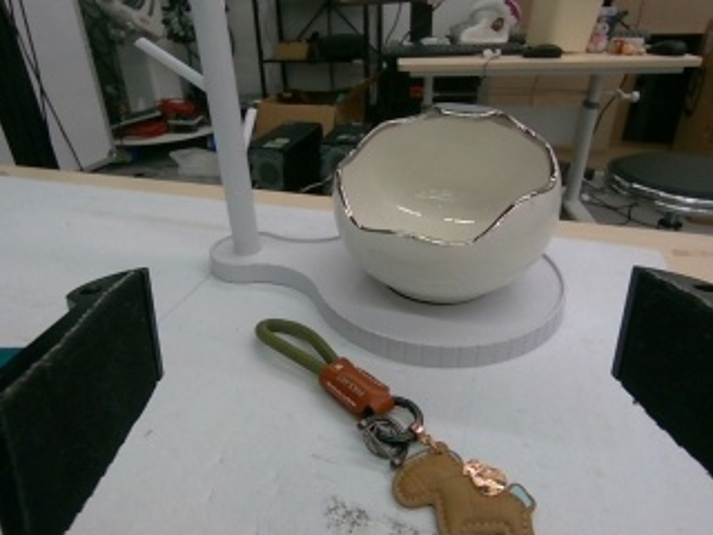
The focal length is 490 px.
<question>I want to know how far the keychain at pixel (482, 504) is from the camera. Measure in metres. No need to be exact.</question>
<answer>0.20 metres.</answer>
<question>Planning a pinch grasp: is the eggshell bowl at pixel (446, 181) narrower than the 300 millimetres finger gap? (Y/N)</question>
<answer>Y.</answer>
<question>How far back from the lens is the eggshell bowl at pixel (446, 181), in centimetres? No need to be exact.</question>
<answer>34 centimetres.</answer>
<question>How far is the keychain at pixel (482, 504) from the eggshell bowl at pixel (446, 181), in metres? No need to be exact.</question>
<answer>0.22 metres.</answer>
